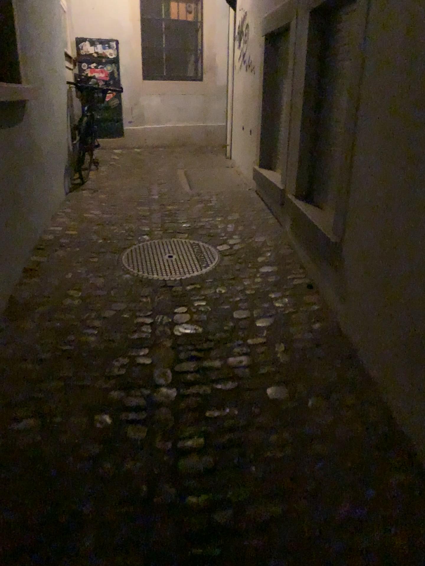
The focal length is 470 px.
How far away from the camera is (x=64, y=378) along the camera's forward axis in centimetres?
201

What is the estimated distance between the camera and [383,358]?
1.86 metres

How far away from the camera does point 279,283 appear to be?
9.42ft

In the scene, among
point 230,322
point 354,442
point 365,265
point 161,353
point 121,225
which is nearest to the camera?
point 354,442

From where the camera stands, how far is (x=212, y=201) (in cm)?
445

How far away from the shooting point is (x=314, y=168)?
3160 mm

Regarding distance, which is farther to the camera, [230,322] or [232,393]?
[230,322]

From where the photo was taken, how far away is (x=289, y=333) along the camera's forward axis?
2346mm

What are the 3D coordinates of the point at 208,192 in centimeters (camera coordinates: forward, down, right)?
(472, -85, -4)

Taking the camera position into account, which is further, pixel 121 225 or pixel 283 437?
pixel 121 225

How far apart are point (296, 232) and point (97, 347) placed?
1773 mm

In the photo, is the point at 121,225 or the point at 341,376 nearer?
the point at 341,376

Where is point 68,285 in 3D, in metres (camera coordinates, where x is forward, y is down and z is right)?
(2.81, 0.05, -0.86)

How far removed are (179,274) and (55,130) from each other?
6.24 ft

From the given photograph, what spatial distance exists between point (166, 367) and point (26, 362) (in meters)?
0.62

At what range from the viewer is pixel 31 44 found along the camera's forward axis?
3.28 meters

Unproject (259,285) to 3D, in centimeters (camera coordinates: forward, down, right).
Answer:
(286, 5, 29)

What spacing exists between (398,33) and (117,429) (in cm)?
177

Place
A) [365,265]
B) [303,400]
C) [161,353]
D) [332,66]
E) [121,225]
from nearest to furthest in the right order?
[303,400], [365,265], [161,353], [332,66], [121,225]

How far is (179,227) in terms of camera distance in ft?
12.6

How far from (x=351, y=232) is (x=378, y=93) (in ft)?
2.10

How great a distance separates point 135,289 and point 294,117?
5.88 feet

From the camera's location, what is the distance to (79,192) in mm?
4551
